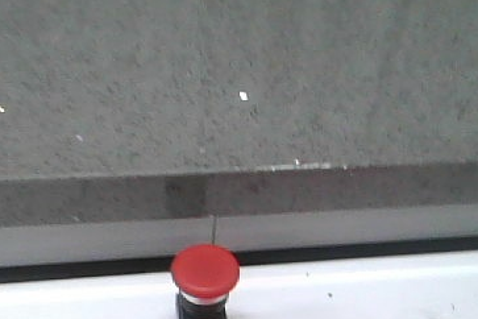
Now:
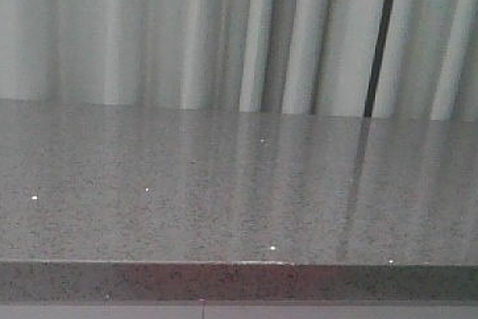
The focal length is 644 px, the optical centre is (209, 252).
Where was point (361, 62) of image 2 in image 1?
out of view
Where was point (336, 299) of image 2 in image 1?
[402, 205]
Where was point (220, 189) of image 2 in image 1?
[240, 6]
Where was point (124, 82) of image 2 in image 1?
out of view
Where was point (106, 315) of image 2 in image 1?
[79, 236]
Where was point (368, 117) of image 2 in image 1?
out of view
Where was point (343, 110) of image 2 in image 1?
out of view
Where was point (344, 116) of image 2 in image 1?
out of view
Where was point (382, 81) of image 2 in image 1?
out of view
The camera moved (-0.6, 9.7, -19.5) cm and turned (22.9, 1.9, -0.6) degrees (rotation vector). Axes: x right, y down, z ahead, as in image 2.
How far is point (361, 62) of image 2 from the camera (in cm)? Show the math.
In image 1: out of view, so can't triangulate
Depth by eye ≈ 120.3 cm
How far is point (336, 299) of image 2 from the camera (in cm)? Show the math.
In image 1: (402, 205)
Lens distortion: small
Corrected for the turn = (402, 205) rotated by (-22.9, -1.9, 0.6) degrees = (387, 472)
Shift in y = 472 - 299 = 173 px
Pixels from centre = 472 - 252 = 220 px
Depth = (focal length * move down - pixels from centre * move ahead) / shift = (644 * 9.7 - 220 * (-19.5)) / 173 = (6246.8 - (-4290)) / 173 = 10536.8 / 173 = 60.9 cm
